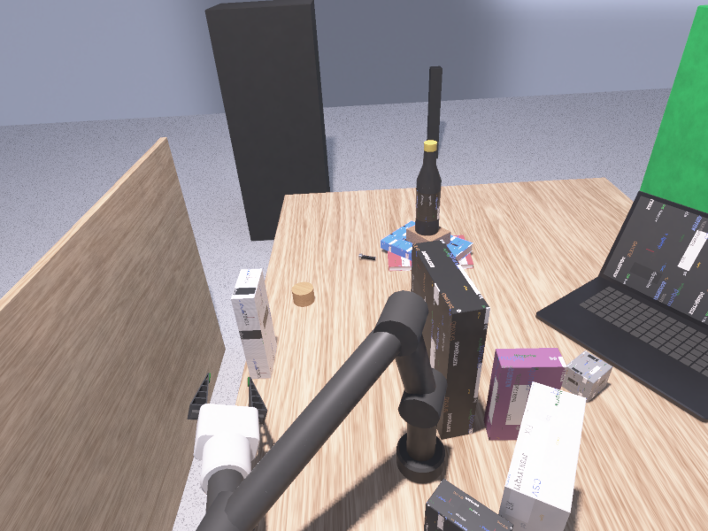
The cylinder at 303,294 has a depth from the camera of 1.061 m.
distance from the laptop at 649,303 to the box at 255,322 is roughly 0.834 m
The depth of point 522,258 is 1.198 m.
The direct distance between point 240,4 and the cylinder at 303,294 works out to 1.779 m.
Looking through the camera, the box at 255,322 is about 0.821 m away.
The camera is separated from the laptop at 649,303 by 1.008 m.
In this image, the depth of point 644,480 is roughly 0.694 m.
